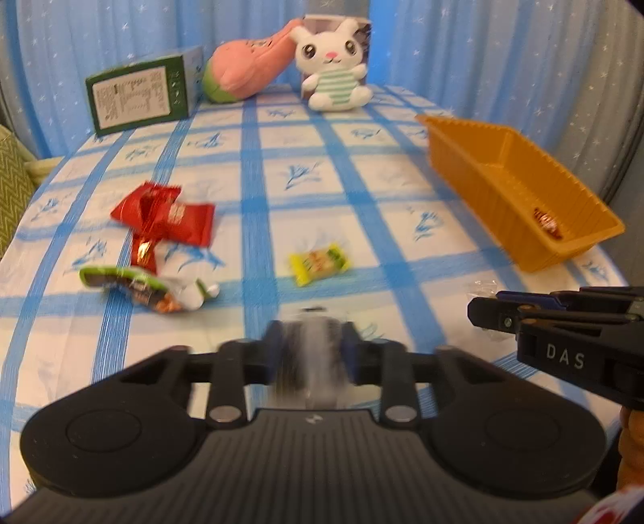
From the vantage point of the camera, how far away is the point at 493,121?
0.754 m

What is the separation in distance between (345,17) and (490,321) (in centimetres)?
60.7

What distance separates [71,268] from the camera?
22.6 centimetres

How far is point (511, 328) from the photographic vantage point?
13.5cm

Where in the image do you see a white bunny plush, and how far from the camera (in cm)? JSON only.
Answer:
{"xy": [336, 69], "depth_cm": 45.2}

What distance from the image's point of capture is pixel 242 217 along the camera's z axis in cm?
28.8

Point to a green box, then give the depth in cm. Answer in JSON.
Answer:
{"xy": [141, 95], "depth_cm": 41.5}

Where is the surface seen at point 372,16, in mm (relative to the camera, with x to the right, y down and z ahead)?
(158, -642, 613)

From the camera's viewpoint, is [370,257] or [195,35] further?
[195,35]

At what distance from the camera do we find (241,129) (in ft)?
1.419

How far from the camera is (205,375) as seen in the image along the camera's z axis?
88mm

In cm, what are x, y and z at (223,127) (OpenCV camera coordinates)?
(-14.5, -20.4, 43.8)

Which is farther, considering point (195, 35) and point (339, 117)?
point (195, 35)

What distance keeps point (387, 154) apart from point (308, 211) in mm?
174

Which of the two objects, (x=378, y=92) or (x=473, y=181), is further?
(x=378, y=92)

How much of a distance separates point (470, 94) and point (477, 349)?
2.669 ft

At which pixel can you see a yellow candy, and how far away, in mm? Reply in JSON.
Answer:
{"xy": [318, 264], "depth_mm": 235}

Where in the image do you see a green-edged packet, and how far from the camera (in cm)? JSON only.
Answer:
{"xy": [141, 286], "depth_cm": 19.1}

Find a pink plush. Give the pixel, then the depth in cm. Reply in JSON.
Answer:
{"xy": [246, 71], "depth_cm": 47.1}

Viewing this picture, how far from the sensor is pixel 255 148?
0.385 metres

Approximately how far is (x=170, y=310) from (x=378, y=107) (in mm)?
543

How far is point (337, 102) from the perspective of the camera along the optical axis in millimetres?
482
